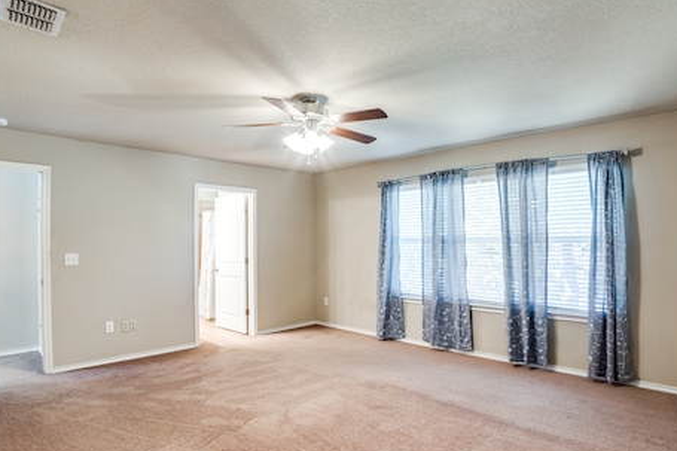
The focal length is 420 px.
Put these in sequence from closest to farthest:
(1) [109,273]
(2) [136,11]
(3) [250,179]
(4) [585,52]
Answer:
(2) [136,11] → (4) [585,52] → (1) [109,273] → (3) [250,179]

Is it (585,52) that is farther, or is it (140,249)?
(140,249)

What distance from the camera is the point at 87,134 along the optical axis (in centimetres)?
431

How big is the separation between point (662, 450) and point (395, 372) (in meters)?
2.18

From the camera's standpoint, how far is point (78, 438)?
9.09 feet

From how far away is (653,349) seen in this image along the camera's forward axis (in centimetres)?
367

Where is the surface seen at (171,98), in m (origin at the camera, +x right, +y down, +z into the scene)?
(-1.28, -0.97, 3.28)

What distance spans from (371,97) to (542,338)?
9.73ft

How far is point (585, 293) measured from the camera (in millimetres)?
4044

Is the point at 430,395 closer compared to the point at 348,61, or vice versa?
the point at 348,61

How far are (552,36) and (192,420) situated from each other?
3426mm

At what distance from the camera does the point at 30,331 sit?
5.31 metres

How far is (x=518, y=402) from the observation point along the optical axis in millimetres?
3371

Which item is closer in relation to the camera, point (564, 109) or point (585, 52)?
point (585, 52)

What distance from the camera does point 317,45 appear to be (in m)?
2.44

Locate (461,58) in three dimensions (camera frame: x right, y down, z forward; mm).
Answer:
(769, -1030, 2647)

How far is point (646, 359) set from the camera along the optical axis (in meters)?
3.70

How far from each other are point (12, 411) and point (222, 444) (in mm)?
1884

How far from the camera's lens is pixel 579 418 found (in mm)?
3041

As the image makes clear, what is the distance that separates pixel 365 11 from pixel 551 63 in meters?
1.36

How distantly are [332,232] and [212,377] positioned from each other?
305cm

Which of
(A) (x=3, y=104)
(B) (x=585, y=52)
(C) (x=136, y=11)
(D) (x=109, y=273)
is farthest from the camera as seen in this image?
(D) (x=109, y=273)

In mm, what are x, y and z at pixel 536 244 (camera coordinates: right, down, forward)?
(2054, 207, 4334)
